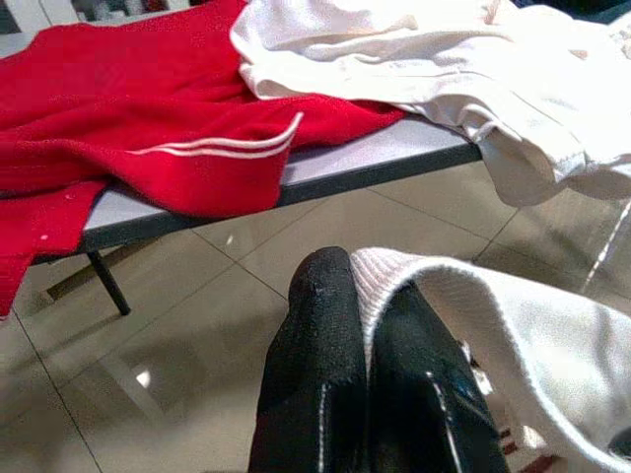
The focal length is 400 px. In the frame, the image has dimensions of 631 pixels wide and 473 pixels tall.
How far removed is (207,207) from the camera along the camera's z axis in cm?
23.7

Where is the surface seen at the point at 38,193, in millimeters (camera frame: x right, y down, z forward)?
(-192, -30, 268)

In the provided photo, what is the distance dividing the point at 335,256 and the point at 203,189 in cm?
17.2

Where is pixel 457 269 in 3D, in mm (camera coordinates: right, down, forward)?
(25, 6, 71)

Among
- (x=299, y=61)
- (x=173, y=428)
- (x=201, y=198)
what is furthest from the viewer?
(x=173, y=428)

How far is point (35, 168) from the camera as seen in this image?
255mm

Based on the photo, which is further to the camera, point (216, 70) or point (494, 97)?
point (216, 70)

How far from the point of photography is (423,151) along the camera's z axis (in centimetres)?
27.9

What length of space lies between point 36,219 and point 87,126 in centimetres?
7.8

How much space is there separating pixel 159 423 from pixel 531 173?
0.929 m

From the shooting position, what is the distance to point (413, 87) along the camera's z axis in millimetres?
304

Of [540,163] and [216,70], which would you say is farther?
[216,70]

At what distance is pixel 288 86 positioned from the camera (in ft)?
1.000

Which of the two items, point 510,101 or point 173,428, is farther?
point 173,428

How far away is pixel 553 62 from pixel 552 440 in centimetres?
28.3

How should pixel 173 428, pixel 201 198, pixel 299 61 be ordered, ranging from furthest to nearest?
pixel 173 428 > pixel 299 61 > pixel 201 198

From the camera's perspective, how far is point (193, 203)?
238mm

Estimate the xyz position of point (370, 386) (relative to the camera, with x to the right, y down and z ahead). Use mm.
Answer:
(8, 23, 62)

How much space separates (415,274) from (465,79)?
10.09 inches

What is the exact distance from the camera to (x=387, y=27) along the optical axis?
30.8 centimetres

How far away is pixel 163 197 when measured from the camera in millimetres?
245

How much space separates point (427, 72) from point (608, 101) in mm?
124

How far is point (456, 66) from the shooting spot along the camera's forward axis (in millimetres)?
287
